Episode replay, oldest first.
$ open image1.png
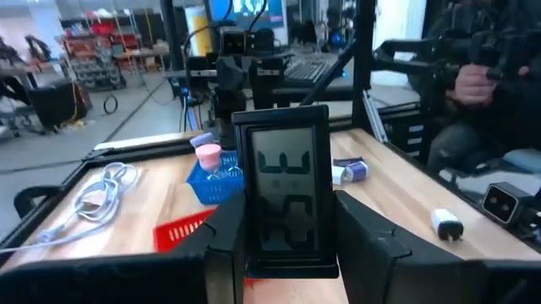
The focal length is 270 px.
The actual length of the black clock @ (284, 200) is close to 6 centimeters.
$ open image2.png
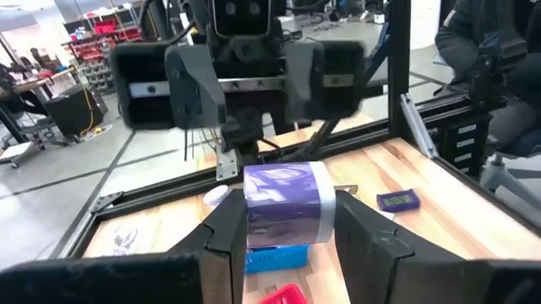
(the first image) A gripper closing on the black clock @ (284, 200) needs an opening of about 3 centimeters.
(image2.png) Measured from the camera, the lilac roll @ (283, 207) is 9 centimeters away.
